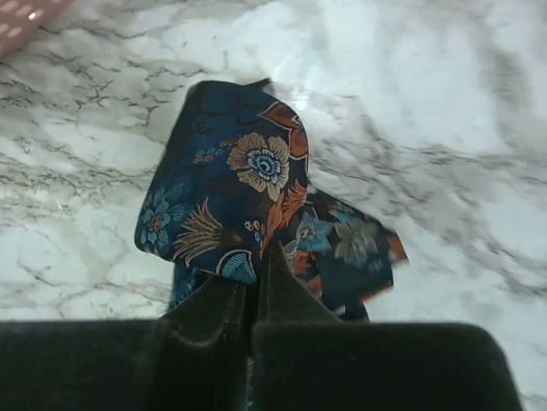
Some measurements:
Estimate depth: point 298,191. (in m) About 0.143 meters.
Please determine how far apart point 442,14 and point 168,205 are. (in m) About 0.232 meters.
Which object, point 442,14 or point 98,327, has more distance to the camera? Point 442,14.
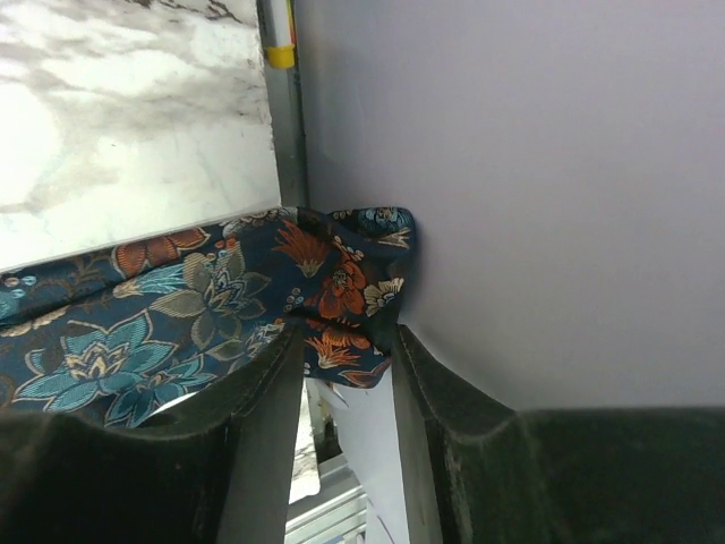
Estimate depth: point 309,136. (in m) About 0.169 meters.
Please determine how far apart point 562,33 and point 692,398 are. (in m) About 0.061 meters.
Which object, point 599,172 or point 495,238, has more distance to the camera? Point 495,238.
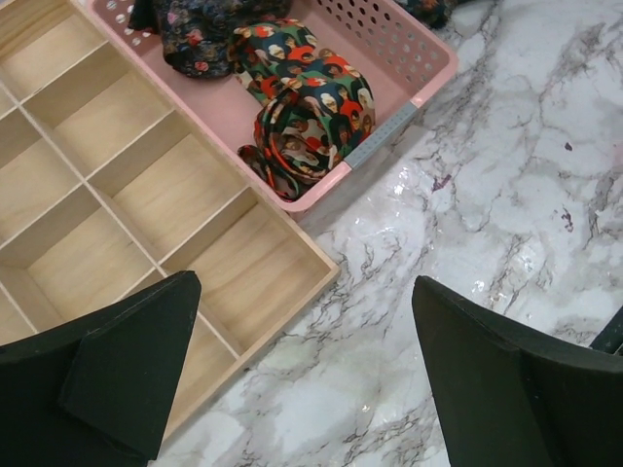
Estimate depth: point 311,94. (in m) About 0.330 meters.
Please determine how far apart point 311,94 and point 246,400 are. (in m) About 0.281 meters.
